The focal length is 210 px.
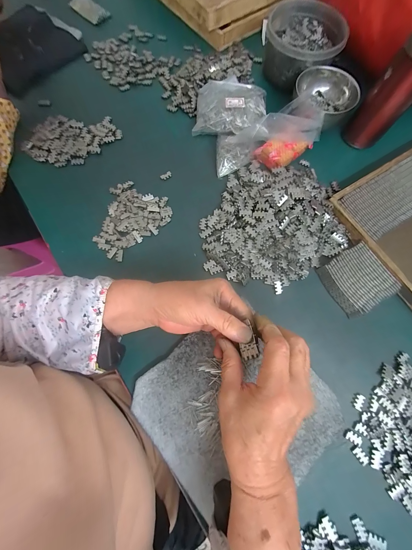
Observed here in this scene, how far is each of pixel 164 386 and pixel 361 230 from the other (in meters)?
0.364

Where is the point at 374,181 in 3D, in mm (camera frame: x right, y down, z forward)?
(284, -157, 360)

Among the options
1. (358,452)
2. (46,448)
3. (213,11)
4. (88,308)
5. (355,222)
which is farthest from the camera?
(213,11)

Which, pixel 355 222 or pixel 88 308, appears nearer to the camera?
pixel 88 308

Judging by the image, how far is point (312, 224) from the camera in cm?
32.6

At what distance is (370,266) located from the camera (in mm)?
322

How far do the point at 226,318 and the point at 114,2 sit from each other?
841 mm

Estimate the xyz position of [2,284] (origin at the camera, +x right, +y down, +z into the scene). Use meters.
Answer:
(-0.243, 0.012, 0.255)

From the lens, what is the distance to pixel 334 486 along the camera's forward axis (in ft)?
0.862

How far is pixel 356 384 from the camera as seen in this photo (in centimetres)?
29.0

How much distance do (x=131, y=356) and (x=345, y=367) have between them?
297 mm

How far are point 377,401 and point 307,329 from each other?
12.3 centimetres

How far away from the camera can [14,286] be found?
25.5 centimetres

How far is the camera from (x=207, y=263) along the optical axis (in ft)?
1.085

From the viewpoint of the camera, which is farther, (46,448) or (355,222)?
(355,222)

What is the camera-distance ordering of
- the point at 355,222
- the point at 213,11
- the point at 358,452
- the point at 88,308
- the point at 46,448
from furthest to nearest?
the point at 213,11, the point at 355,222, the point at 358,452, the point at 88,308, the point at 46,448

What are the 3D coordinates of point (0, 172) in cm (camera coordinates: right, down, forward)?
(-35.4, -17.8, 37.0)

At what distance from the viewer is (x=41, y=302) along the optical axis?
242 mm

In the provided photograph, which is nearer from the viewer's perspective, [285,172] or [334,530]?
[334,530]

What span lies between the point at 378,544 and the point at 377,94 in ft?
1.993

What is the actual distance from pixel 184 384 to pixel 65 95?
610mm

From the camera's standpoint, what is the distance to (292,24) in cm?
42.5

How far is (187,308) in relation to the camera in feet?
0.716
